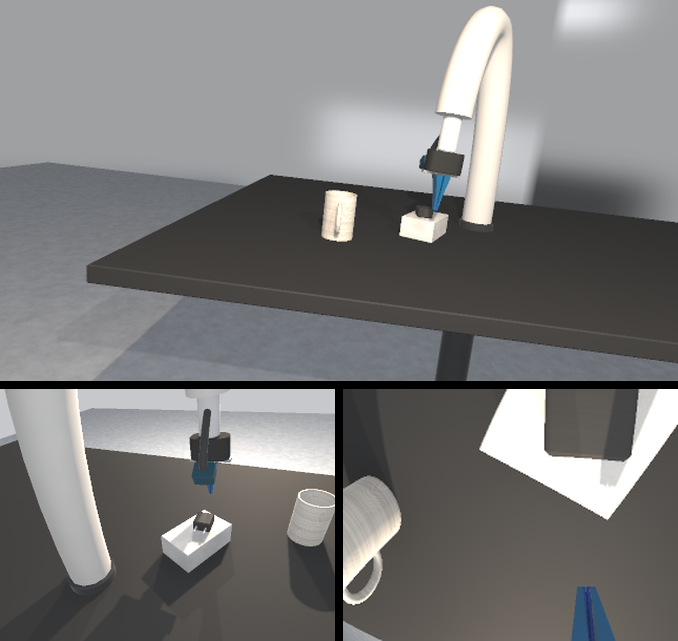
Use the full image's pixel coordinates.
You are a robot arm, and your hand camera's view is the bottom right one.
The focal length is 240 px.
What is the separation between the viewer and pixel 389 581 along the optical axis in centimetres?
29.6

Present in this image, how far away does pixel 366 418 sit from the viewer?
18.9cm

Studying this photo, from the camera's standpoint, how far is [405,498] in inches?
8.57

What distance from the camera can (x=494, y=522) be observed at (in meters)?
0.203

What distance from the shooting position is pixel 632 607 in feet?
0.698

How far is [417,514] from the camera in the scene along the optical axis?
22.3 centimetres

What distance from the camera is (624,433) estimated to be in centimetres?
8.1

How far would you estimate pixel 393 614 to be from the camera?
344 mm

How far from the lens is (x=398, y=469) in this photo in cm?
20.5
